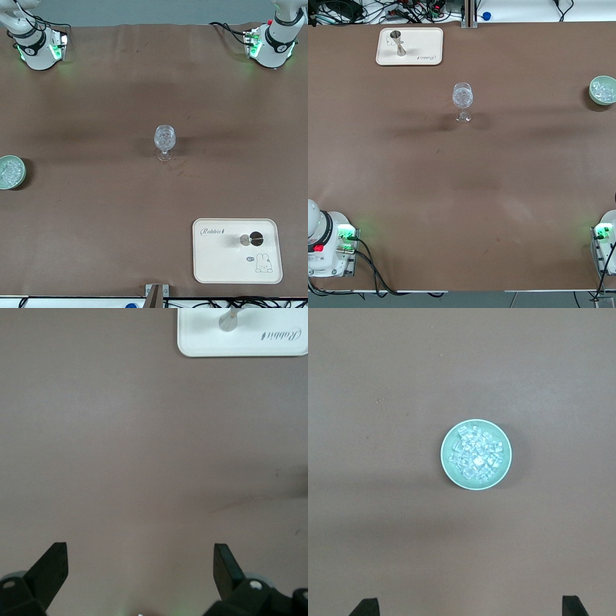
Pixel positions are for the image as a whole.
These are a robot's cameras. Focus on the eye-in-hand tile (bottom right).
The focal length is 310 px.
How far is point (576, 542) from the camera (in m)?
0.68
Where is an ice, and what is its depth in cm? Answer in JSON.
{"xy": [476, 452], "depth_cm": 60.7}
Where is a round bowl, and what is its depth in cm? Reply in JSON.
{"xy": [451, 464], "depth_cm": 60.4}
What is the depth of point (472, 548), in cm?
67.3
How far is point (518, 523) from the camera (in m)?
0.67
